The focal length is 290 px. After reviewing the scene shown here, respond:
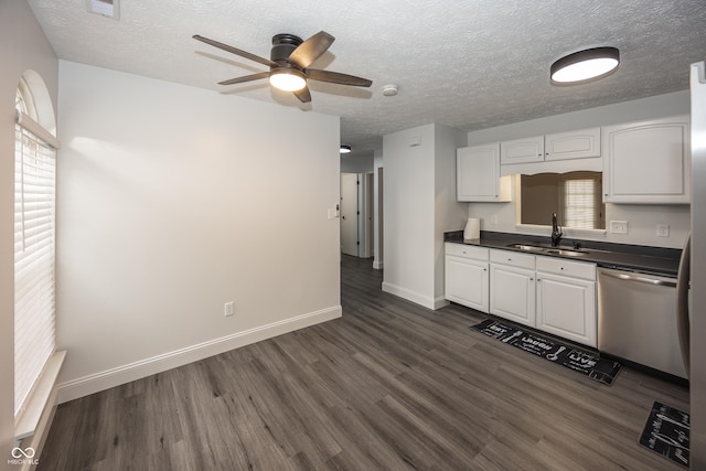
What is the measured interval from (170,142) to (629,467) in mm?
3785

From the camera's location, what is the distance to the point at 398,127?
3.98 m

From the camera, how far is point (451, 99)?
114 inches

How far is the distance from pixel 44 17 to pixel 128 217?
1.29 m

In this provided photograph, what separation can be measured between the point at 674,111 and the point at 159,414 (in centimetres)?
493

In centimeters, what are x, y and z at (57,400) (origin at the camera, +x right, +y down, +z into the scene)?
(-211, 118, 210)

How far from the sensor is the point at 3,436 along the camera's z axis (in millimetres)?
1244

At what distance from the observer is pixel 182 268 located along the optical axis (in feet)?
8.57

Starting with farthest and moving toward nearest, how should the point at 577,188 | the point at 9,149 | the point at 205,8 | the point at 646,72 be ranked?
the point at 577,188 > the point at 646,72 > the point at 205,8 > the point at 9,149

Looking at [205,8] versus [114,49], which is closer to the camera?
[205,8]

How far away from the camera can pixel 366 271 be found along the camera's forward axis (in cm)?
595

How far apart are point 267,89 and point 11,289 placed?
86.7 inches

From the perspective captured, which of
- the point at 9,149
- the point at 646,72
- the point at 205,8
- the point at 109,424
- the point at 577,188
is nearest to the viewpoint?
the point at 9,149

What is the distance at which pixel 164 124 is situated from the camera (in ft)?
8.12

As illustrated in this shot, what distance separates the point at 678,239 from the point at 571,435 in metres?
2.19

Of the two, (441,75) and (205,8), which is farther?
(441,75)

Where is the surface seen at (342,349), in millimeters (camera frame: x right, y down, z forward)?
(-103, 1116, 2889)

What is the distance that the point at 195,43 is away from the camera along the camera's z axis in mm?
1901

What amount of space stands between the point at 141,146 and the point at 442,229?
3.38m

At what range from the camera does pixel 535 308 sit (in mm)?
3109

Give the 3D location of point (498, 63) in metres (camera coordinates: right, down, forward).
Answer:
(1.06, -1.26, 2.15)

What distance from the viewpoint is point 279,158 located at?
3.11 metres

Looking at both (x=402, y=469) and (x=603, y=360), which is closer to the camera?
(x=402, y=469)
